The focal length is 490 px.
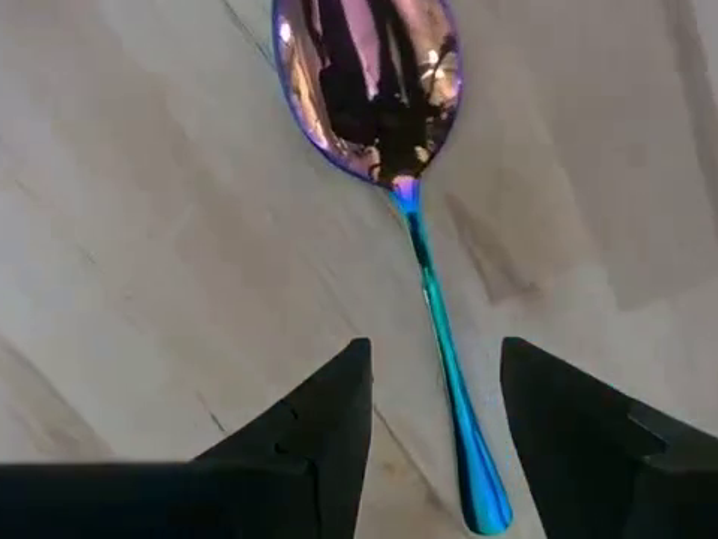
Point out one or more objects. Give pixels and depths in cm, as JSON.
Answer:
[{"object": "spoon", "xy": [389, 142], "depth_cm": 13.2}]

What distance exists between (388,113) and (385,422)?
10.7cm

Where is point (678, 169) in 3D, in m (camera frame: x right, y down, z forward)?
(0.096, -0.030, 0.140)

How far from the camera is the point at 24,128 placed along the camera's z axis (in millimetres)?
140

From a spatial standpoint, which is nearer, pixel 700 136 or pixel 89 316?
pixel 700 136

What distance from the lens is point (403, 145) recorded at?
0.133m

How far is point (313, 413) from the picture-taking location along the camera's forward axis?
0.229 ft

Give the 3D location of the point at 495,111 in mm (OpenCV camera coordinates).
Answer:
(39, -45, 135)

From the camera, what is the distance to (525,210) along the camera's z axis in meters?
0.145

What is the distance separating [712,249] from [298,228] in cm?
13.2

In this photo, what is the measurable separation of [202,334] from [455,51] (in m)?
0.116

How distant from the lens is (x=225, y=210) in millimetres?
147

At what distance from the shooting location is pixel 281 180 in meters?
0.144

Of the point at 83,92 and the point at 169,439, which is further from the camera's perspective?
the point at 169,439

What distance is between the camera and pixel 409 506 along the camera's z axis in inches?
7.47

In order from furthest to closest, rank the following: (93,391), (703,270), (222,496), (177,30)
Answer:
(93,391) → (703,270) → (177,30) → (222,496)

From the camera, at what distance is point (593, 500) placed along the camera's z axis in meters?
0.066

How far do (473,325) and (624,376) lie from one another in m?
0.060
